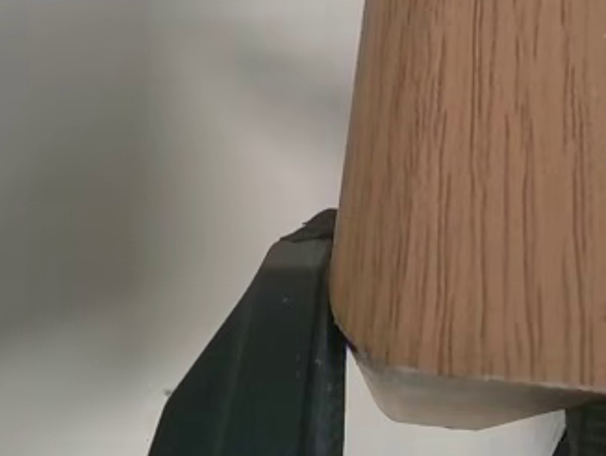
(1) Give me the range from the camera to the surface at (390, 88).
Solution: 7.5 centimetres
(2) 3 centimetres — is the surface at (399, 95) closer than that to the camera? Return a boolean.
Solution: False
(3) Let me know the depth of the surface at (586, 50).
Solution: 7.2 centimetres
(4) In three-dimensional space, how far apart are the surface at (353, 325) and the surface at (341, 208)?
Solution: 1.3 centimetres
